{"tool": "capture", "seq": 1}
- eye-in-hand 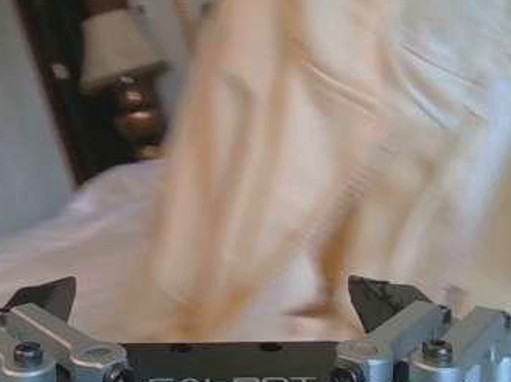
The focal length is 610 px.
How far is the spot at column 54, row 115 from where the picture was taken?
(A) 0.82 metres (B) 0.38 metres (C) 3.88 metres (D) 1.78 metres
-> (C) 3.88 metres
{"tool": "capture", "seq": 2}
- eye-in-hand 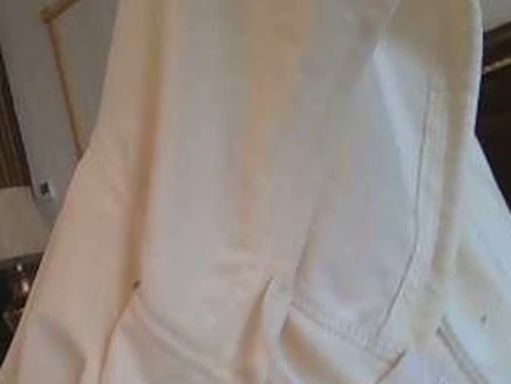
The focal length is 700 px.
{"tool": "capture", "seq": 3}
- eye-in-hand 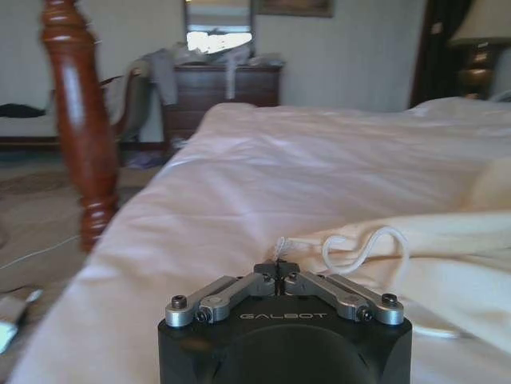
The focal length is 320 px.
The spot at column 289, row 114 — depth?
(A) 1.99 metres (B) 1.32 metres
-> (B) 1.32 metres
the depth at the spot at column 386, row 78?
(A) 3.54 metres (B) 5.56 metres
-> (A) 3.54 metres
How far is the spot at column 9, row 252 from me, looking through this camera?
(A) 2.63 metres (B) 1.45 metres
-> (B) 1.45 metres
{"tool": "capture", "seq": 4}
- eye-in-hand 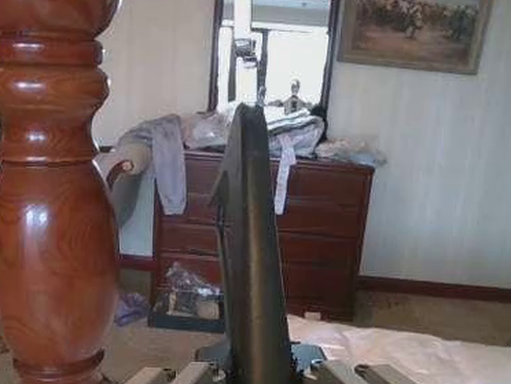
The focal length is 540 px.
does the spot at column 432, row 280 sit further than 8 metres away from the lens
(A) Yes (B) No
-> (B) No
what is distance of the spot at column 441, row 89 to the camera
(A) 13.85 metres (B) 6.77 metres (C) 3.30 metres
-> (C) 3.30 metres
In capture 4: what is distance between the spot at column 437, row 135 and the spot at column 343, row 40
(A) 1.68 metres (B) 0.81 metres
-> (B) 0.81 metres
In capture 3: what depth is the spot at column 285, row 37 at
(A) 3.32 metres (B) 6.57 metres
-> (A) 3.32 metres
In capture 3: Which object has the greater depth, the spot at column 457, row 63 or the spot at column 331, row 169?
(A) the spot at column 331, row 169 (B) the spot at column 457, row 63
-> (B) the spot at column 457, row 63
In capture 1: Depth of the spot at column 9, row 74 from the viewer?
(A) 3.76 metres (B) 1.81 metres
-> (A) 3.76 metres
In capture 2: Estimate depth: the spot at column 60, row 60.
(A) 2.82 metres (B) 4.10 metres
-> (A) 2.82 metres
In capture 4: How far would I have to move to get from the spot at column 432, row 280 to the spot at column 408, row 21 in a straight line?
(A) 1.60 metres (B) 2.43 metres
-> (A) 1.60 metres
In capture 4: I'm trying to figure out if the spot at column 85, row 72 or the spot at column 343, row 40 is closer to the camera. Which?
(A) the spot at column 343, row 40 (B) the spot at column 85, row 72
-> (B) the spot at column 85, row 72
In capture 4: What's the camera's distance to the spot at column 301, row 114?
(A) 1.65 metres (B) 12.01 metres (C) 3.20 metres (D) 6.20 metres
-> (C) 3.20 metres
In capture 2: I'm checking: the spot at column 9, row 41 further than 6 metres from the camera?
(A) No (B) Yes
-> (A) No
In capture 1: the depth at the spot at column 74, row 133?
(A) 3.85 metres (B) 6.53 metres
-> (A) 3.85 metres
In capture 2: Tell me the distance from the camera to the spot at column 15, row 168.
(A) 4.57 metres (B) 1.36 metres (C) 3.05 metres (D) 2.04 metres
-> (C) 3.05 metres
